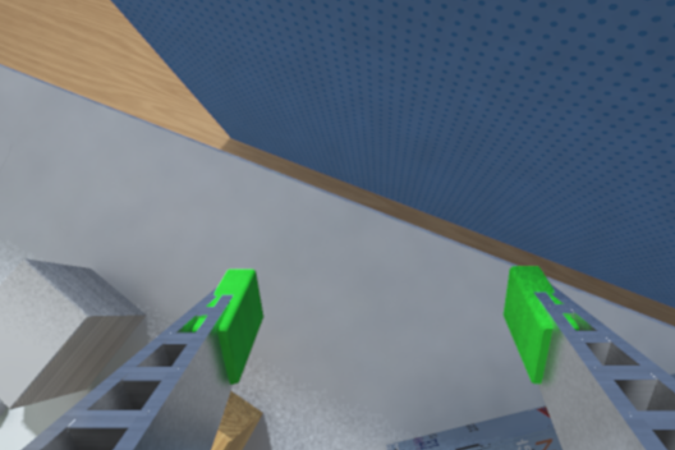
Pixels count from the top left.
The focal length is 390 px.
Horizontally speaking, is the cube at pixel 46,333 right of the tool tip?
Nope
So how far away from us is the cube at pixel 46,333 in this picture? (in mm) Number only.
175
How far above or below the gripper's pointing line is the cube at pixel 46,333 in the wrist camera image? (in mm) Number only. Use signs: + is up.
-56
